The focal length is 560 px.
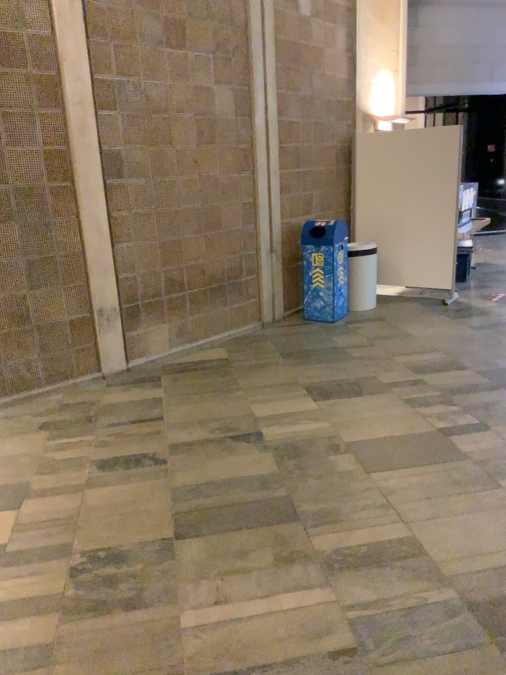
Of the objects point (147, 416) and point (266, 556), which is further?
point (147, 416)

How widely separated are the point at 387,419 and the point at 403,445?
37cm

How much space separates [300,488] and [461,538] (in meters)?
0.82

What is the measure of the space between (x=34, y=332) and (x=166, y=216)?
4.86ft

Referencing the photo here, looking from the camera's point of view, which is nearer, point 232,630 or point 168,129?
point 232,630

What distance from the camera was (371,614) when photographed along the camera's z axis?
2.07m

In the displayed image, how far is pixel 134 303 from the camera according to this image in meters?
4.75

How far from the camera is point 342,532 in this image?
8.30ft

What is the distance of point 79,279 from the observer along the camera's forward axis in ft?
14.4

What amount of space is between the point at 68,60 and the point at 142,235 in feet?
4.54

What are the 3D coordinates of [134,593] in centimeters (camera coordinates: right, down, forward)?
(-47, 105, 223)

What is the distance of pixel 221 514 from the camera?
2725 mm

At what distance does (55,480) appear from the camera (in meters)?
3.10

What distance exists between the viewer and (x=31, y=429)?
376 centimetres

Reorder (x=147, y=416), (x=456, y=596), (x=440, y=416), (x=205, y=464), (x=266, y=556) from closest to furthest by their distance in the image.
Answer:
(x=456, y=596) < (x=266, y=556) < (x=205, y=464) < (x=440, y=416) < (x=147, y=416)

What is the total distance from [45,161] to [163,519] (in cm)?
272

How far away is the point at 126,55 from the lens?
4.33m

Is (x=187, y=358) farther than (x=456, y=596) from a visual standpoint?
Yes

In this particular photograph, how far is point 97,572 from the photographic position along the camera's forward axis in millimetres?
2355

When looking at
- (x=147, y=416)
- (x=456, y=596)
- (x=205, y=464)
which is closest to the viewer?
(x=456, y=596)

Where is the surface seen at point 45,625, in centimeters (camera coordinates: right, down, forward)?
(-77, 110, 209)

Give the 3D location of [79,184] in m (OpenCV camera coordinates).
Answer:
(-1.31, -1.10, 4.23)

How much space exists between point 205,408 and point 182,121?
2535 mm
